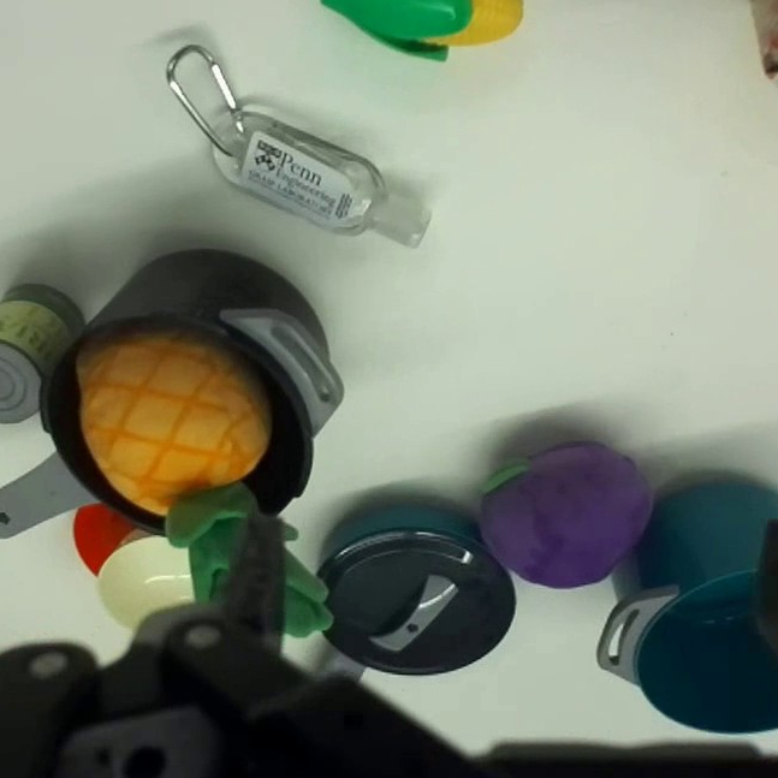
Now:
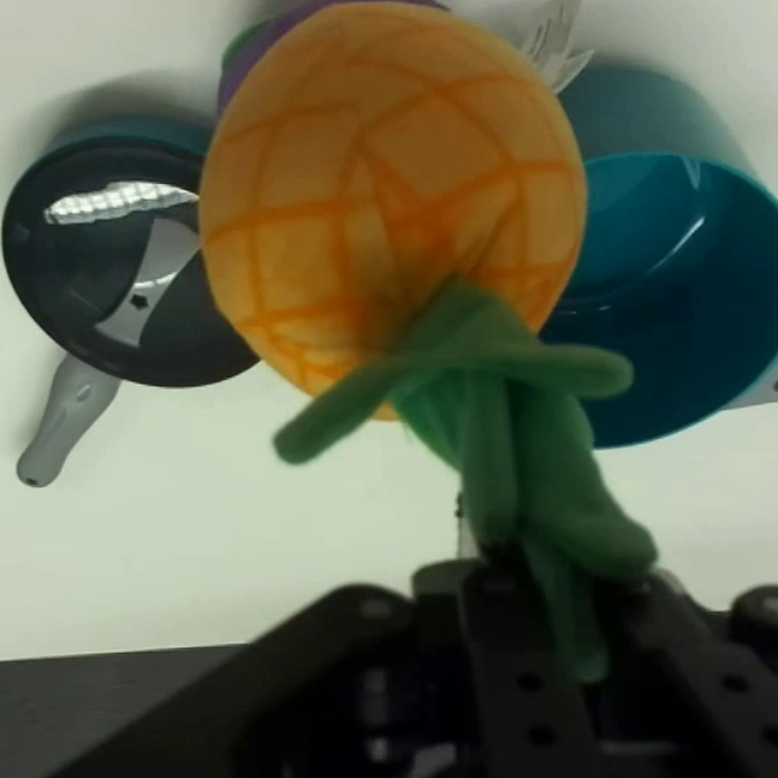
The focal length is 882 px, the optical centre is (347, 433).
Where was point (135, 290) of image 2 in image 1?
[410, 621]
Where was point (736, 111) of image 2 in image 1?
out of view
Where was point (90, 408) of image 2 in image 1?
hidden
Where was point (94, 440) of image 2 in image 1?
hidden
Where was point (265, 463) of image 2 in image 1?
[457, 722]
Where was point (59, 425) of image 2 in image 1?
hidden
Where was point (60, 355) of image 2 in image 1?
[316, 647]
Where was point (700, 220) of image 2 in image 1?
out of view
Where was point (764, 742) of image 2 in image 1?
on the gripper
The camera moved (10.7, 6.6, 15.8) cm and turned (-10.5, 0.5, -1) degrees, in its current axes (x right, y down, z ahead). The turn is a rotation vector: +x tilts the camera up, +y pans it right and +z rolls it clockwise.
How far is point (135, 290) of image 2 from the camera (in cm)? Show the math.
In image 1: (410, 621)
Lens distortion: small
Without the rotation = (410, 621) rotated by (10.5, -0.5, 1) degrees = (399, 458)
Disparity in x = 399 - 135 = 264 px
Pixels from centre = 399 - 347 = 52 px
Depth = (focal length * move right - pixels from centre * move ahead) / disparity = (882 * 10.7 - 52 * 15.8) / 264 = (9437.4 - 821.6) / 264 = 8615.8 / 264 = 32.6 cm
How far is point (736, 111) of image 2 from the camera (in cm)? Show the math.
In image 1: out of view, so can't triangulate
Depth by eye: about 31.5 cm
